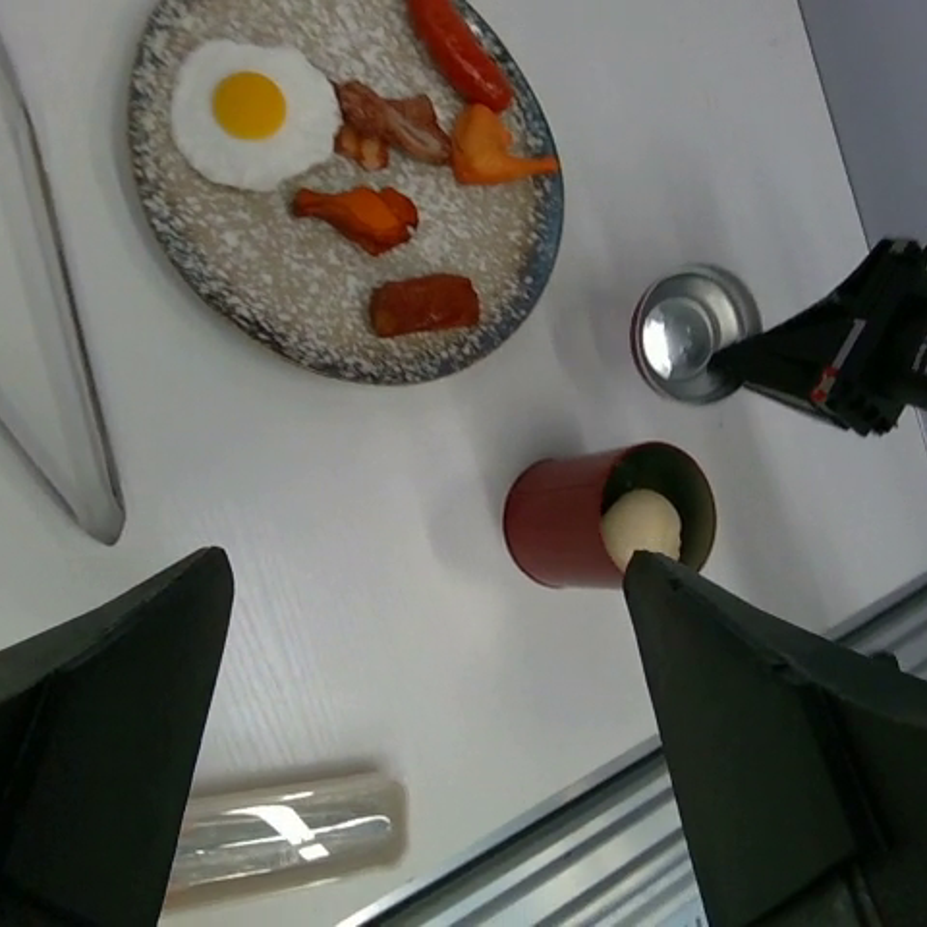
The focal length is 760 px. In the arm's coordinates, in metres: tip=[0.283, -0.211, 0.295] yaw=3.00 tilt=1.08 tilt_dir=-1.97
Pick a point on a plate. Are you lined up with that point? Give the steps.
Plate: pixel (257, 271)
Going straight down, the gripper lands at: (206, 575)
Offset right in the image ~ 0.016 m
Offset up in the image ~ 0.171 m
Image right, in the arm's axes = (cos(yaw), sin(yaw)) = (cos(3.00), sin(3.00)) = (-0.990, 0.141)
Image up, in the arm's axes = (-sin(yaw), cos(yaw)) = (-0.141, -0.990)
Move = offset right * image right + offset up * image up = 0.016 * (-0.990, 0.141) + 0.171 * (-0.141, -0.990) = (-0.040, -0.167) m
Target = tip + move = (0.283, -0.211) + (-0.040, -0.167) = (0.243, -0.378) m
Distance to move = sqrt((-0.040)**2 + (-0.167)**2) = 0.172 m
Lined up (within 0.02 m)? 0.172 >= 0.02, so no
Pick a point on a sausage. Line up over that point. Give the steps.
Sausage: pixel (425, 304)
Going straight down, the gripper lands at: (206, 575)
Offset right in the image ~ 0.111 m
Offset up in the image ~ 0.161 m
Image right, in the arm's axes = (cos(yaw), sin(yaw)) = (cos(3.00), sin(3.00)) = (-0.990, 0.141)
Image up, in the arm's axes = (-sin(yaw), cos(yaw)) = (-0.141, -0.990)
Move = offset right * image right + offset up * image up = 0.111 * (-0.990, 0.141) + 0.161 * (-0.141, -0.990) = (-0.133, -0.144) m
Target = tip + move = (0.283, -0.211) + (-0.133, -0.144) = (0.150, -0.355) m
Distance to move = sqrt((-0.133)**2 + (-0.144)**2) = 0.196 m
Lined up to begin with (within 0.02 m)? 0.196 >= 0.02, so no
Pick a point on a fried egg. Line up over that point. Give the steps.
Fried egg: pixel (252, 107)
Going straight down, the gripper lands at: (206, 575)
Offset right in the image ~ 0.003 m
Offset up in the image ~ 0.255 m
Image right, in the arm's axes = (cos(yaw), sin(yaw)) = (cos(3.00), sin(3.00)) = (-0.990, 0.141)
Image up, in the arm's axes = (-sin(yaw), cos(yaw)) = (-0.141, -0.990)
Move = offset right * image right + offset up * image up = 0.003 * (-0.990, 0.141) + 0.255 * (-0.141, -0.990) = (-0.039, -0.252) m
Target = tip + move = (0.283, -0.211) + (-0.039, -0.252) = (0.244, -0.463) m
Distance to move = sqrt((-0.039)**2 + (-0.252)**2) = 0.255 m
Lined up to begin with (within 0.02 m)? 0.255 >= 0.02, so no
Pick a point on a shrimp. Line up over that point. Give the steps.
Shrimp: pixel (489, 151)
Going straight down, the gripper lands at: (206, 575)
Offset right in the image ~ 0.152 m
Offset up in the image ~ 0.268 m
Image right, in the arm's axes = (cos(yaw), sin(yaw)) = (cos(3.00), sin(3.00)) = (-0.990, 0.141)
Image up, in the arm's axes = (-sin(yaw), cos(yaw)) = (-0.141, -0.990)
Move = offset right * image right + offset up * image up = 0.152 * (-0.990, 0.141) + 0.268 * (-0.141, -0.990) = (-0.188, -0.244) m
Target = tip + move = (0.283, -0.211) + (-0.188, -0.244) = (0.095, -0.455) m
Distance to move = sqrt((-0.188)**2 + (-0.244)**2) = 0.308 m
Lined up to begin with (within 0.02 m)? 0.308 >= 0.02, so no
